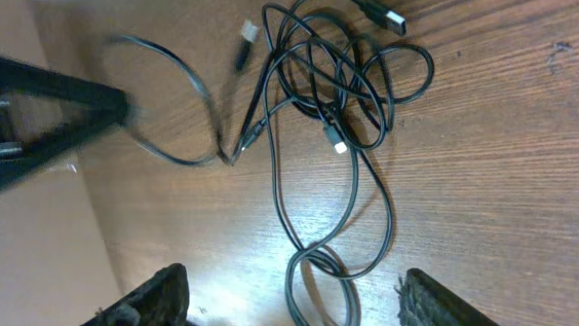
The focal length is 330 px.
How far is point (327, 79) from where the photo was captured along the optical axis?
9.75 inches

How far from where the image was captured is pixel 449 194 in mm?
210

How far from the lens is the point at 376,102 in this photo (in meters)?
0.223

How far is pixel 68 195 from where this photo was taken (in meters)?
0.815

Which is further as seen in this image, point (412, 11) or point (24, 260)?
point (24, 260)

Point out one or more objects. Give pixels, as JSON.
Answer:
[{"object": "cables", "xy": [331, 89]}]

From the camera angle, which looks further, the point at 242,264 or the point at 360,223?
the point at 242,264

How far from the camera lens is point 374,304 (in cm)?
27.8

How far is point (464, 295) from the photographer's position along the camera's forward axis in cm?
22.0

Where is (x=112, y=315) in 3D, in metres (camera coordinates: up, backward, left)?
(-0.029, -0.064, 0.034)

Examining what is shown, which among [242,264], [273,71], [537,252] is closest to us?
[537,252]

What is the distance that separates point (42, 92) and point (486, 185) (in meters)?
0.241

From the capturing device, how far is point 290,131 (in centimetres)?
29.6

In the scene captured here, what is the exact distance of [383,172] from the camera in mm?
240

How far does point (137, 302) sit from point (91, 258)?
922 millimetres

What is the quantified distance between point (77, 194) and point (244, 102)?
0.704m

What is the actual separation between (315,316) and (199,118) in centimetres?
25.2

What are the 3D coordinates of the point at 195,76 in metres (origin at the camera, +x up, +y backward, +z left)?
(0.098, -0.379, 0.106)
